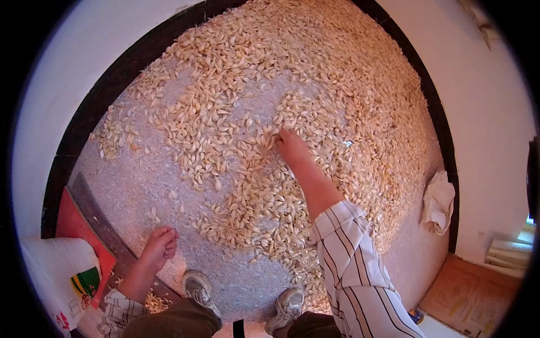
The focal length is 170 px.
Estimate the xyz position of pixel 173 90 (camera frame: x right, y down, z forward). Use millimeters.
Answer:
(-284, -245, 363)

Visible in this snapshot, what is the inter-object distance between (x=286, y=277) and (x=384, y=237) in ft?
1.344

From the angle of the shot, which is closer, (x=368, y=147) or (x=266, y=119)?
(x=266, y=119)

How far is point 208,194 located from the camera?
422 millimetres

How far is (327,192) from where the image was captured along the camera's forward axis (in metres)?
0.319

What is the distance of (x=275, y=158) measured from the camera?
0.466m

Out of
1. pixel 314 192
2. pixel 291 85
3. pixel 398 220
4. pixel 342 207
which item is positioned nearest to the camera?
pixel 342 207

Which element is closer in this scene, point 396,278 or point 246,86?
point 246,86

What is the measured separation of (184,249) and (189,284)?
106 mm

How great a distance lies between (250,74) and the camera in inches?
16.22

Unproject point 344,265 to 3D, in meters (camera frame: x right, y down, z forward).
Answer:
(0.097, 0.122, 0.213)

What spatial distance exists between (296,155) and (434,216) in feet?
3.262

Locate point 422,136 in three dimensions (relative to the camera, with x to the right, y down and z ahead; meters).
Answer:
(0.795, -0.241, 0.674)

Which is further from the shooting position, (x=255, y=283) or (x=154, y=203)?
(x=255, y=283)

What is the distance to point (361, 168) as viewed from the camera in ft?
1.724

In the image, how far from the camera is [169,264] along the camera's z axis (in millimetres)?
394

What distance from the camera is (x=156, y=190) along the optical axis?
1.239 ft

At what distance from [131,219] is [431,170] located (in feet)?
4.788

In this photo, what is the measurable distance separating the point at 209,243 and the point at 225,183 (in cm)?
17.7

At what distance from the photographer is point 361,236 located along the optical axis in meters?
0.234

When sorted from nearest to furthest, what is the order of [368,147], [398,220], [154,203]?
[154,203]
[368,147]
[398,220]

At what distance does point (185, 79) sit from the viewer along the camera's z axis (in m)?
0.368

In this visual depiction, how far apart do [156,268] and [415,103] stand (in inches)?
49.33
